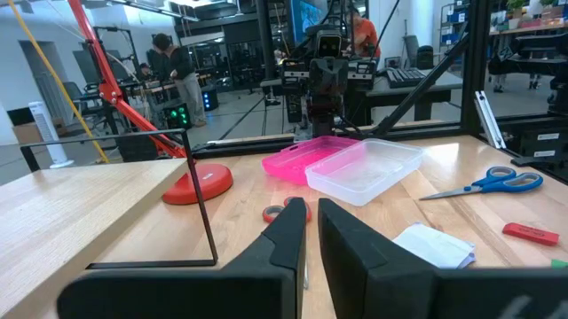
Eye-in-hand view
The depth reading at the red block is 34 centimeters.
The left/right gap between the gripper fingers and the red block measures 27 centimeters right.
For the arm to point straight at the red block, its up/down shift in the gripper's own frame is 14 centimeters down.
